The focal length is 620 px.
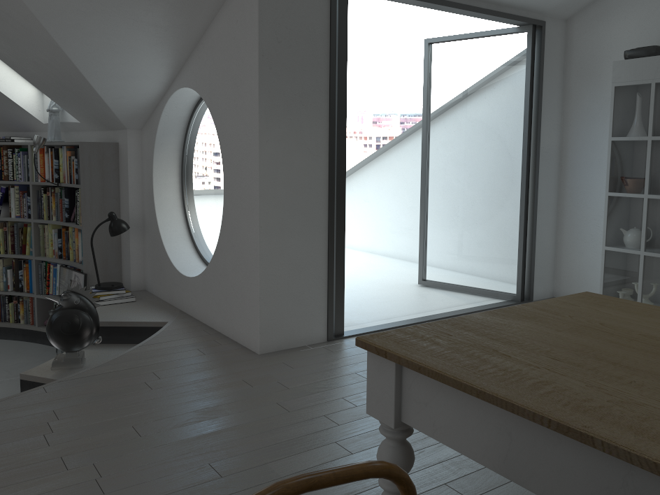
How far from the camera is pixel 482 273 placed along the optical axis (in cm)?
2607

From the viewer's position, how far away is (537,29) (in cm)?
514

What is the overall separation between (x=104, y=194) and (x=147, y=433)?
11.2 ft

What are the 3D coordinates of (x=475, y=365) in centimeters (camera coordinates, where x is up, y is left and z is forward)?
(-26, -33, 140)

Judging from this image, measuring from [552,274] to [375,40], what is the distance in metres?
15.1

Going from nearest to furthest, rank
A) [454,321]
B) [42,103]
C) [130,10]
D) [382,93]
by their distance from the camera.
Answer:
[454,321], [130,10], [42,103], [382,93]

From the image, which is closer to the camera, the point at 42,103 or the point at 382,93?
the point at 42,103

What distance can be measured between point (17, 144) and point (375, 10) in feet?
49.3

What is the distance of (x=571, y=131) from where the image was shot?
5.36 m

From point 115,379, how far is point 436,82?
35016mm

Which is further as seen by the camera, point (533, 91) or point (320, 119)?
point (533, 91)

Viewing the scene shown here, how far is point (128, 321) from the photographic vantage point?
4723 mm

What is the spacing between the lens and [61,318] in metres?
4.09

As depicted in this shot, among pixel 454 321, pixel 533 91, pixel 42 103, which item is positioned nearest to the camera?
pixel 454 321

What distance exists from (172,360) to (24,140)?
3.77 meters

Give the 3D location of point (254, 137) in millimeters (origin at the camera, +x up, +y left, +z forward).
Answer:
(682, 470, 3815)

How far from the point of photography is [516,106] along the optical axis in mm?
25361

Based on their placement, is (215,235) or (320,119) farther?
(215,235)

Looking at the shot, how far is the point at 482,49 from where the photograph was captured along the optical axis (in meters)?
35.6

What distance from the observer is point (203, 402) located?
3.21 metres

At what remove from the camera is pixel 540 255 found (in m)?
5.48

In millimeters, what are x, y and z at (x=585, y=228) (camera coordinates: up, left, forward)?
(167, -2207, 5332)

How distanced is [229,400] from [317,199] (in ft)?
4.75
